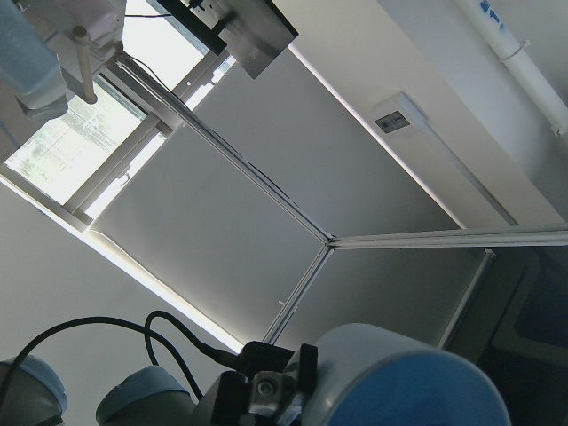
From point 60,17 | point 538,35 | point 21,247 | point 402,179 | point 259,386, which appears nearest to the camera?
point 259,386

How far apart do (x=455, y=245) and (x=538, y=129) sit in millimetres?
1944

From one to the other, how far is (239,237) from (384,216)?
43.19 inches

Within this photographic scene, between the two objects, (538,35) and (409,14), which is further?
(538,35)

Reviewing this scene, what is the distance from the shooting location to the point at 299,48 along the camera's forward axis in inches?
105.03

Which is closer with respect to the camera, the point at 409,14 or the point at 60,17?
the point at 60,17

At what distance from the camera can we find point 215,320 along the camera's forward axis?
2.421 metres

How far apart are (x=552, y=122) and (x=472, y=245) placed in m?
1.968

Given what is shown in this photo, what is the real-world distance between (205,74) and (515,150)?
196.2cm

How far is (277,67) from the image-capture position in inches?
105.05

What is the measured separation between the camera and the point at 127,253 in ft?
7.422

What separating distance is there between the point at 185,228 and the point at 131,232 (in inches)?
11.33

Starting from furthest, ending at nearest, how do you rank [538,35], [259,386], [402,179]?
[402,179], [538,35], [259,386]

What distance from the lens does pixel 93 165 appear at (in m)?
2.490

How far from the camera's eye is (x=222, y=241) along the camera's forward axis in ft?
8.024

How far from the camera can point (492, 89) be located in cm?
230.3

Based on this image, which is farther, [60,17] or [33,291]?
[33,291]

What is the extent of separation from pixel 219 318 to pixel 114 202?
0.883 m

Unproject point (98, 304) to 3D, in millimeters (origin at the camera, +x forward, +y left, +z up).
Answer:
(2152, 968, -467)

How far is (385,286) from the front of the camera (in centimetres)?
290.1

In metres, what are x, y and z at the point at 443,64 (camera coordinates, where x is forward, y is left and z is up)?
(2.184, -0.841, 0.801)

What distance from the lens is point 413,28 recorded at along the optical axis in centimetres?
211.3

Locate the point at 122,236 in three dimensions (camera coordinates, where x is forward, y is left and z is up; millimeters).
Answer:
(2262, 885, -116)
